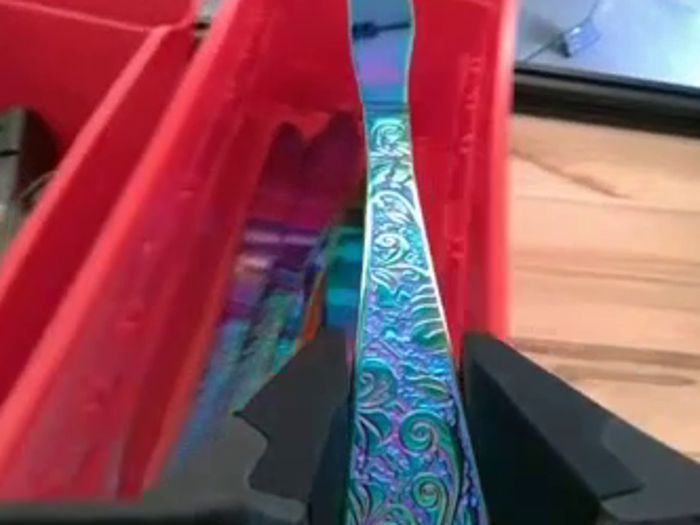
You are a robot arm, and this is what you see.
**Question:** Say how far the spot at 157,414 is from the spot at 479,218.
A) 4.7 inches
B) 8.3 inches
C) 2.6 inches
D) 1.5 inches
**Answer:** A

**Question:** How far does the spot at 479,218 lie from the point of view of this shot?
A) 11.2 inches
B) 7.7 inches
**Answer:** B

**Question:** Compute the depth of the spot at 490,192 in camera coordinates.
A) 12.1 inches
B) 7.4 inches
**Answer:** B

